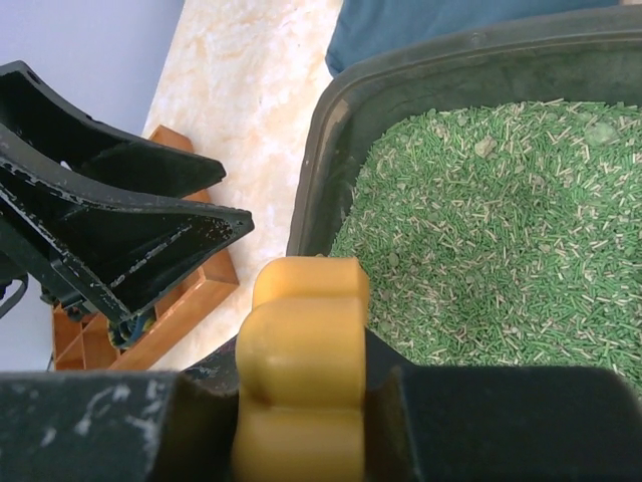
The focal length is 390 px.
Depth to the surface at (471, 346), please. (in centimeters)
Measured from the camera, the surface at (471, 346) is 25.9 cm away.
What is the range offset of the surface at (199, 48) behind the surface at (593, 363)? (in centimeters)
The range offset of the surface at (199, 48) beyond the surface at (593, 363) is 38.3 cm.
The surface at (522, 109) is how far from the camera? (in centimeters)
Judging by eye, the surface at (522, 109) is 27.3 cm from the camera.
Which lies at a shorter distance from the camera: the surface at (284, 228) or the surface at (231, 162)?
Between the surface at (284, 228) and the surface at (231, 162), the one closer to the camera is the surface at (284, 228).
